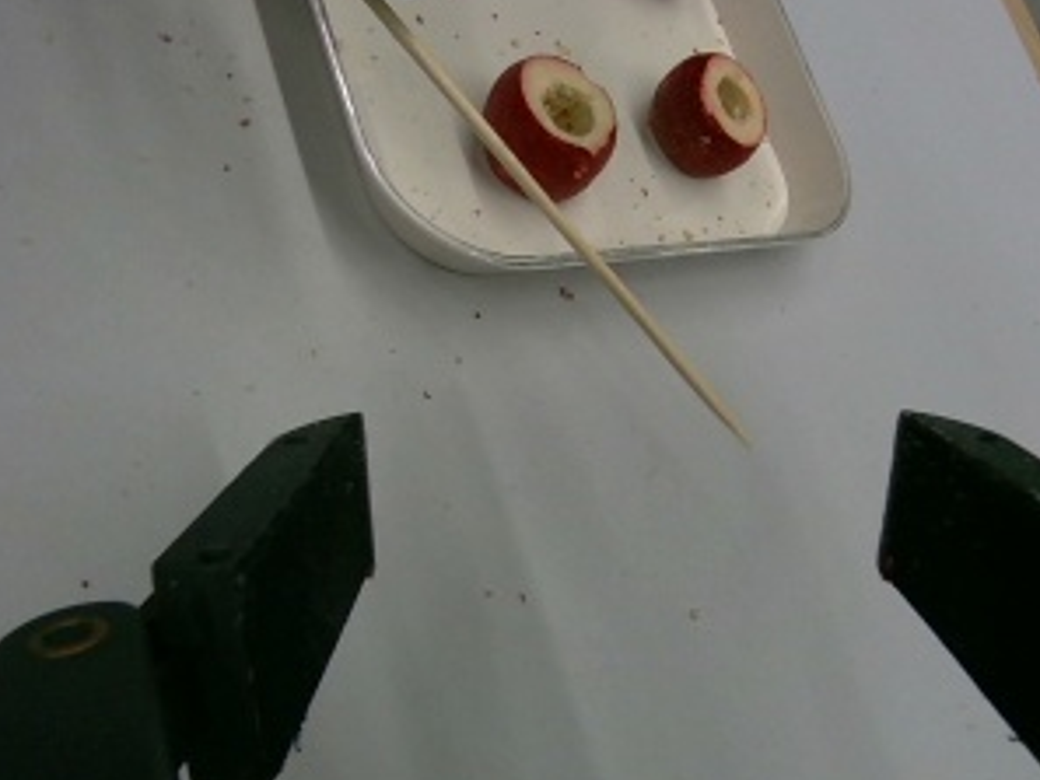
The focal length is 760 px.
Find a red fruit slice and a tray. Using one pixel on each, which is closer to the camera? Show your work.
Red fruit slice: at (548, 110), depth ≈ 17.5 cm
Tray: at (649, 211), depth ≈ 20.0 cm
Comparison: 17.5 < 20.0
Closer to the camera: red fruit slice
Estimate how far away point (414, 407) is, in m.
0.154
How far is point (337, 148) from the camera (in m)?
0.163
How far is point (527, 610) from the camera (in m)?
0.152
